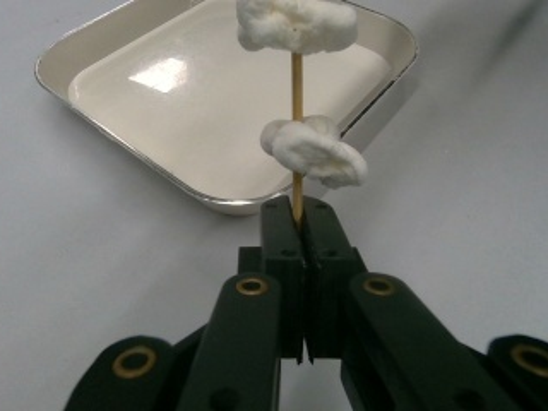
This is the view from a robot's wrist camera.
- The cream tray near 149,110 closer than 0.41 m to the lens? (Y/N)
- Y
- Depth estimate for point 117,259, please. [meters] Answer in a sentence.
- The estimated depth of point 117,259 from the camera is 0.136 m.
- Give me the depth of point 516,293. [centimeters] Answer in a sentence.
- Point 516,293 is at a depth of 13.5 cm.
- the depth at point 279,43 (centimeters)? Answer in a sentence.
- The camera is separated from point 279,43 by 9.2 cm.
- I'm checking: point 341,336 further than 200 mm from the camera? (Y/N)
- N
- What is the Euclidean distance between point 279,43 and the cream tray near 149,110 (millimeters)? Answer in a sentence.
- The direct distance between point 279,43 and the cream tray near 149,110 works out to 108 mm.
